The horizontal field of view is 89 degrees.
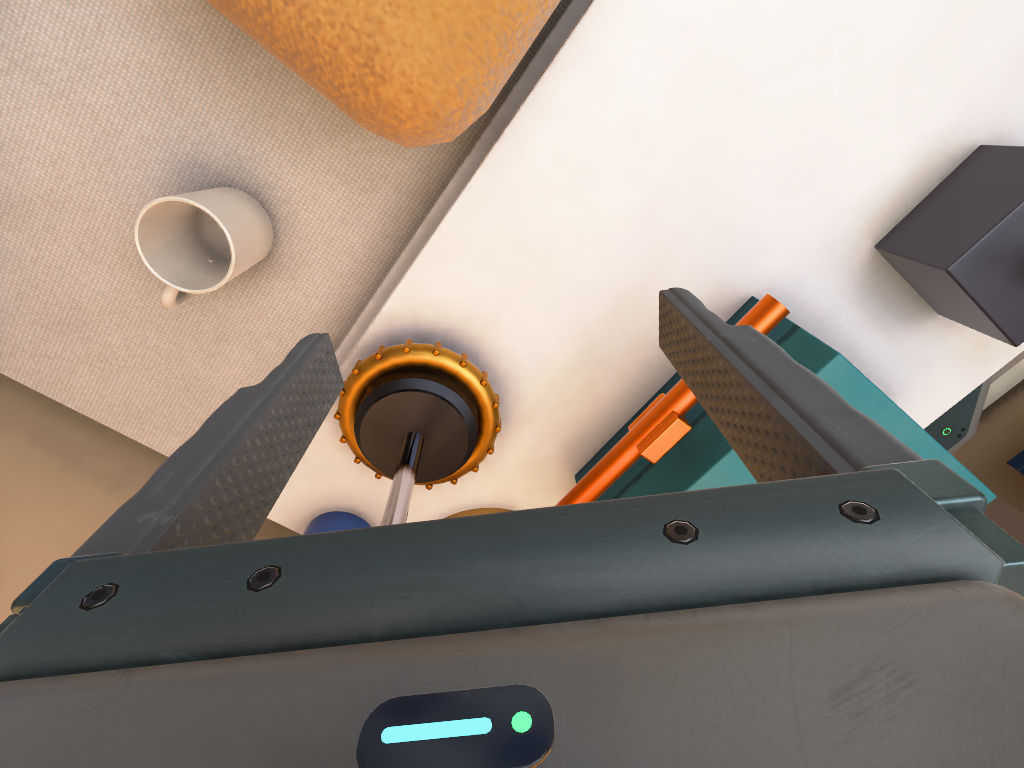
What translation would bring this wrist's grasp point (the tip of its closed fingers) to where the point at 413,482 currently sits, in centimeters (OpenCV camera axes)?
(-6.6, 9.0, 17.2)

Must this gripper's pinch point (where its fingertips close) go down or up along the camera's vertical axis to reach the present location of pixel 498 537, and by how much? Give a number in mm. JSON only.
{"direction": "down", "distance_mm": 40}

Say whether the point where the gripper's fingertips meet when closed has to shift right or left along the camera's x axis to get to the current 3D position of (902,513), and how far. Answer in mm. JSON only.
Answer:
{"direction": "right", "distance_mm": 58}

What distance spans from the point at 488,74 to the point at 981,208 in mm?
360

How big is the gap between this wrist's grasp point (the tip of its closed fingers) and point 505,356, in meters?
0.266

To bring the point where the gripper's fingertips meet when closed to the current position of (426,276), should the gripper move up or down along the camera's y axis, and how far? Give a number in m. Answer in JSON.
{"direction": "up", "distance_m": 0.073}

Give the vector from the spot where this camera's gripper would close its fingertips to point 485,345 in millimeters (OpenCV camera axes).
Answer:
(-18, -17, 261)

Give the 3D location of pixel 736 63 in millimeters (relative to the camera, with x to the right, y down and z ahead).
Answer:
(163, -232, 377)

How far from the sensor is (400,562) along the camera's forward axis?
0.239 feet

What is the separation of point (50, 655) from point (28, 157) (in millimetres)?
590

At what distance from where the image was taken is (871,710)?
0.156ft

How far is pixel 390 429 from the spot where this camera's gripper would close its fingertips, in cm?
24.7

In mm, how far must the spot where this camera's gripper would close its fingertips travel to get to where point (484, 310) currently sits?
251

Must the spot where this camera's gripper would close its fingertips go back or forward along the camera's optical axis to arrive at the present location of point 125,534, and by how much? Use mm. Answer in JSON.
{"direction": "back", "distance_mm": 104}

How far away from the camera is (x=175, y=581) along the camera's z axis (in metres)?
0.075

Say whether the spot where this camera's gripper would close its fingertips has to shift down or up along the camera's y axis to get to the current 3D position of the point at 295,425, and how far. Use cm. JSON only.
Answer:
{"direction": "down", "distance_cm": 3.1}

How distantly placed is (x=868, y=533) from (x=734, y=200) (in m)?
0.412

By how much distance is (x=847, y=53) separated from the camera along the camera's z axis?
1.233 feet

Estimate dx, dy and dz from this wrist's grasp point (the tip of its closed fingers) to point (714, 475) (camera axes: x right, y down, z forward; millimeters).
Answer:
(154, 85, 172)

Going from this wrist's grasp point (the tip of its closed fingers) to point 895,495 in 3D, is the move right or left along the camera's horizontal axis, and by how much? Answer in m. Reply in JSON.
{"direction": "right", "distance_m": 0.060}
